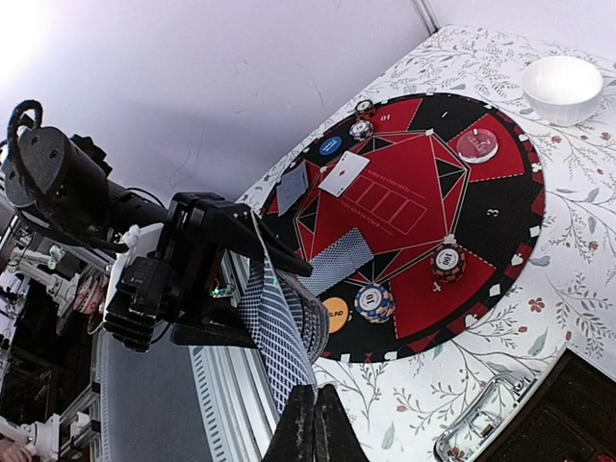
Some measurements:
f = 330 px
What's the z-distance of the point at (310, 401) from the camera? 80 mm.
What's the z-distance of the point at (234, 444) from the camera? 374 mm.
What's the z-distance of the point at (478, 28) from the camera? 570 mm.
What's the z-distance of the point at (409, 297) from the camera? 362 mm.
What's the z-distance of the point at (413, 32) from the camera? 701 mm.
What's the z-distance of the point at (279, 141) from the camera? 749 mm.
